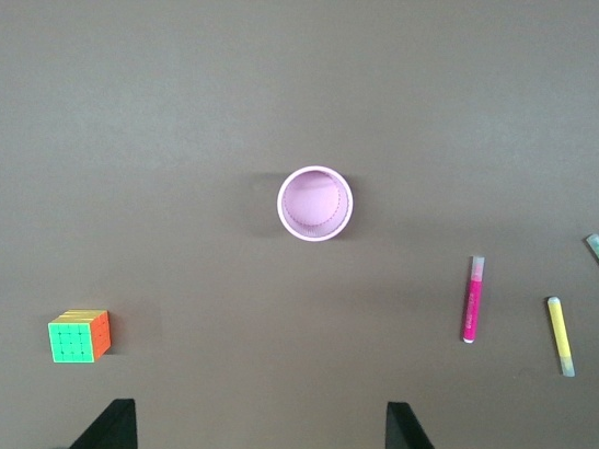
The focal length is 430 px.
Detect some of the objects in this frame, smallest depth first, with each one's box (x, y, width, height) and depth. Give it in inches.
rubik's cube: [48, 310, 63, 52], 23.2 in
pink cup: [277, 165, 76, 77], 23.4 in
pink marker: [463, 256, 22, 87], 24.2 in
yellow marker: [548, 297, 27, 80], 24.4 in

